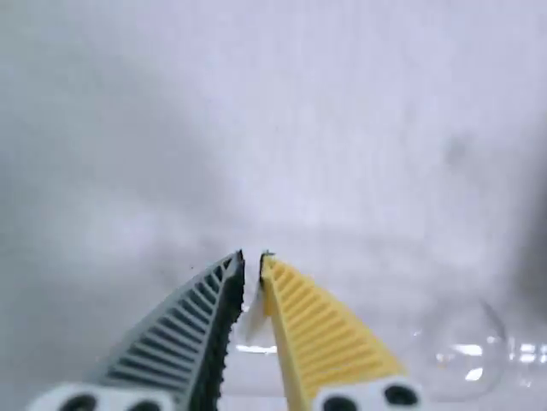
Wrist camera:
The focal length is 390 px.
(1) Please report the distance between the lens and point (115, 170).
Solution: 13.8 centimeters
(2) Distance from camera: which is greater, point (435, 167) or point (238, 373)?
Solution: point (238, 373)
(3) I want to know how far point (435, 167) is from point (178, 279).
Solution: 10.5 centimeters
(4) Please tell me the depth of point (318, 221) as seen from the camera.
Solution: 14.3 centimeters
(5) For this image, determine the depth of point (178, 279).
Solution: 15.3 centimeters
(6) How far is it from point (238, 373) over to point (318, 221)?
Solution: 7.9 centimeters
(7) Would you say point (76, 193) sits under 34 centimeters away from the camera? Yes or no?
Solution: yes
